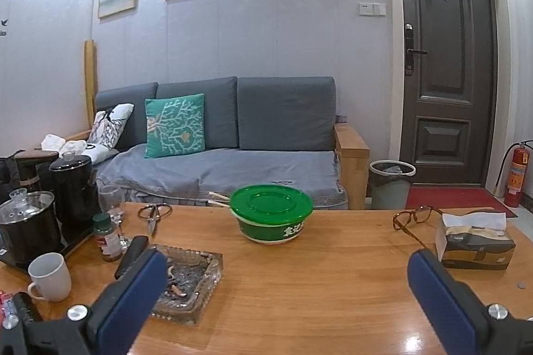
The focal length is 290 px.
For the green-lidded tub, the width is 0.150 metres.
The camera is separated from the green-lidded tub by 0.563 metres.
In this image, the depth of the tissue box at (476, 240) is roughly 0.438 metres.
